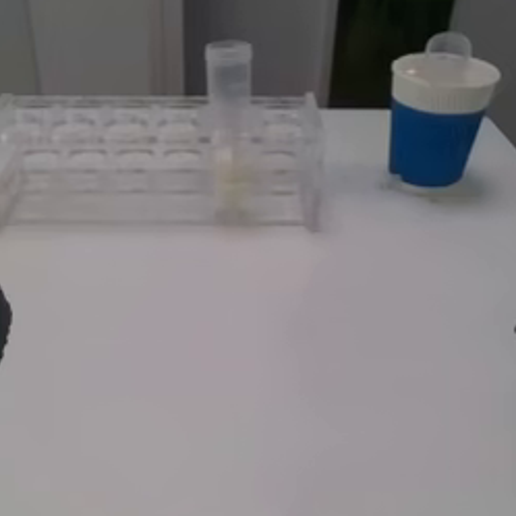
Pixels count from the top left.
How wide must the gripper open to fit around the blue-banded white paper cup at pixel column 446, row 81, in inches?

~2.6 inches

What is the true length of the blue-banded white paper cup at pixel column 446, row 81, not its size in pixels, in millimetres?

~112 millimetres

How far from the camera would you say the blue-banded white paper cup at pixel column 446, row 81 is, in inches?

~19.0 inches

